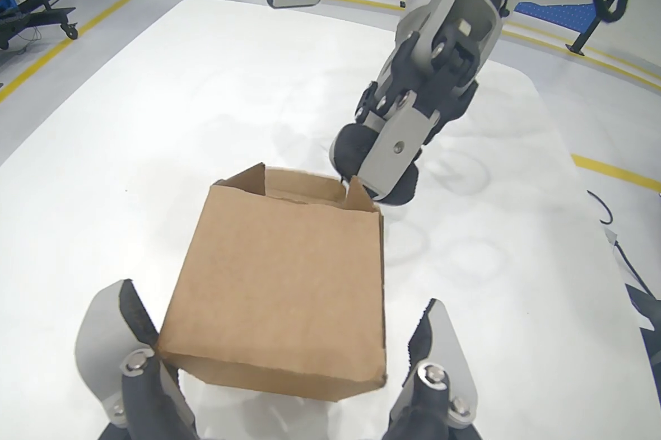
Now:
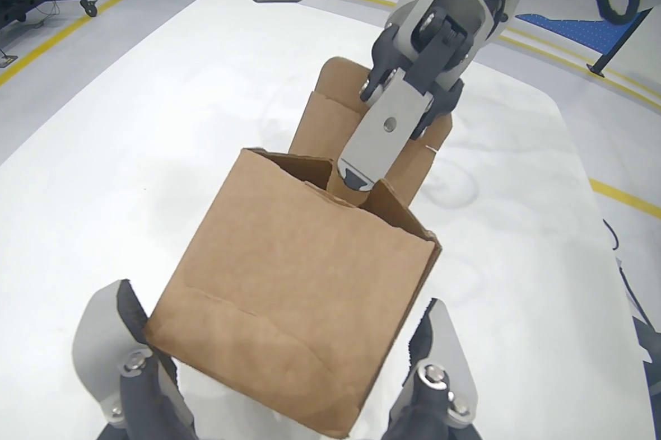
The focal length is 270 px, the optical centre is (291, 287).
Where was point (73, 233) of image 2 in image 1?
[65, 245]
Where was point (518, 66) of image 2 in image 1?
[499, 53]
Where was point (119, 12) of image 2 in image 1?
[100, 32]
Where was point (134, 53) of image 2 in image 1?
[115, 68]
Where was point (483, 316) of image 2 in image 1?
[477, 295]
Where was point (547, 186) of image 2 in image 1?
[532, 164]
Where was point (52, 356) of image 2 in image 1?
[52, 365]
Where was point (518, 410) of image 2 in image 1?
[519, 384]
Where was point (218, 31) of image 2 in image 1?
[196, 40]
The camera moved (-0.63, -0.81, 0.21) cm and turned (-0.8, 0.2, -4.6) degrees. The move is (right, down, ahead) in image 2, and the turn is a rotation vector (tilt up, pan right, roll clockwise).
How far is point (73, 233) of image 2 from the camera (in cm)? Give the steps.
In image 1: (65, 245)
Lens distortion: too large to triangulate
Depth by eye ≈ 19.4 cm
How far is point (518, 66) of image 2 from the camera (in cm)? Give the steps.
In image 1: (499, 53)
Lens distortion: too large to triangulate
Depth by eye ≈ 175.7 cm
